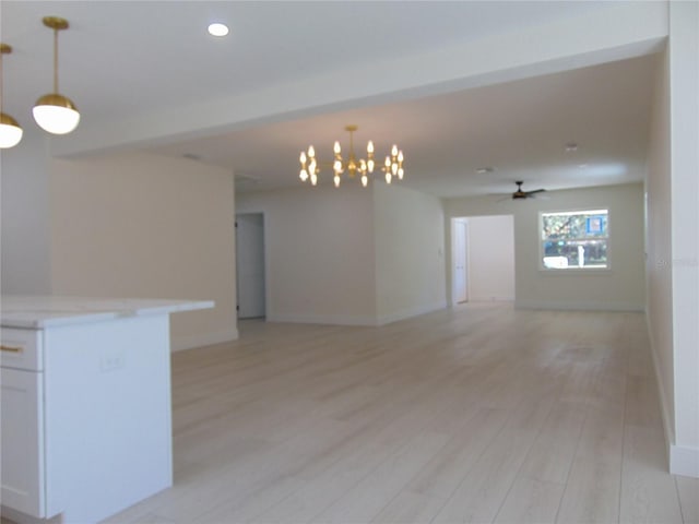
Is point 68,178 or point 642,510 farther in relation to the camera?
point 68,178

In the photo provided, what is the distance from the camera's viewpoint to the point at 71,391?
208cm

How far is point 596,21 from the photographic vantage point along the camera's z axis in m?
2.74

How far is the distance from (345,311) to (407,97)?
217 inches

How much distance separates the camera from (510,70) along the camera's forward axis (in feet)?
9.84

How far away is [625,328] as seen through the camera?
752 centimetres

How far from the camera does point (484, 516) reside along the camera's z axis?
7.07 feet

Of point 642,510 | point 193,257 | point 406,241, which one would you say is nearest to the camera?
point 642,510

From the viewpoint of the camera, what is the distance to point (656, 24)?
102 inches

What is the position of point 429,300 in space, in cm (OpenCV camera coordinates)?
(163, 79, 1045)

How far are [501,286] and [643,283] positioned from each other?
350cm

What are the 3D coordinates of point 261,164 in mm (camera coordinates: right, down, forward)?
(-1179, -1310, 6914)

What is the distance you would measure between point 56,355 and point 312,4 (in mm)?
2023

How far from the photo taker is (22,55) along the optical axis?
319 centimetres

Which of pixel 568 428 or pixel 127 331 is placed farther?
pixel 568 428

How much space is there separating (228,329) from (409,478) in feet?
16.5

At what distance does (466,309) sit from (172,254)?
252 inches

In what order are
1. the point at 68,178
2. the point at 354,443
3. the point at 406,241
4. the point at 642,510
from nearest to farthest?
1. the point at 642,510
2. the point at 354,443
3. the point at 68,178
4. the point at 406,241

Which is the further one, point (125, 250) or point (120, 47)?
point (125, 250)

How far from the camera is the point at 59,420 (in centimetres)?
204

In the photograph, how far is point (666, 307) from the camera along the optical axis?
305 cm

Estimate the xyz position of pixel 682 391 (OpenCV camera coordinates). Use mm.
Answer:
(1602, 623, 2484)

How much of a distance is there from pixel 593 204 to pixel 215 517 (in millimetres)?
9651
